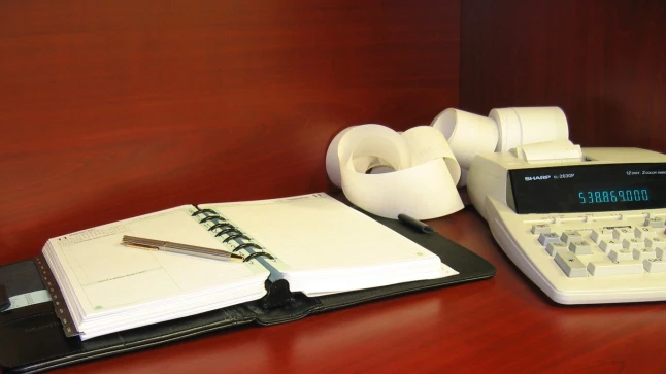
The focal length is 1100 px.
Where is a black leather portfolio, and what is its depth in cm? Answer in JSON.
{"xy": [54, 348], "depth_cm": 79.3}
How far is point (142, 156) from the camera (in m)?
1.020
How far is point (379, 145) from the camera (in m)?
1.096
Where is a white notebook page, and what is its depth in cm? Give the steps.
Position in the image: (319, 232)
Endpoints: (201, 207), (436, 257)
Apparent span = sqrt((436 - 201)^2 + (257 - 207)^2) = 240 px
Actual span ≈ 20.4 cm
Distance from the camera = focal length * actual span / apparent span = 1100 * 20.4 / 240 = 93.5 cm
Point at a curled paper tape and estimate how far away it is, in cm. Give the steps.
Position in the image: (404, 167)
Endpoints: (327, 153), (456, 188)
Apparent span = sqrt((456 - 327)^2 + (188 - 153)^2) = 134 px
Actual span ≈ 12.6 cm
Distance from the camera = focal length * actual span / apparent span = 1100 * 12.6 / 134 = 103.4 cm
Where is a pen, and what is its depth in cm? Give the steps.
Position in the image: (180, 248)
Endpoints: (121, 240), (242, 258)
Apparent span = sqrt((242 - 121)^2 + (258 - 240)^2) = 122 px
Actual span ≈ 9.9 cm
Distance from the camera = focal length * actual span / apparent span = 1100 * 9.9 / 122 = 89.3 cm
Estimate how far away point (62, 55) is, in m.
0.953
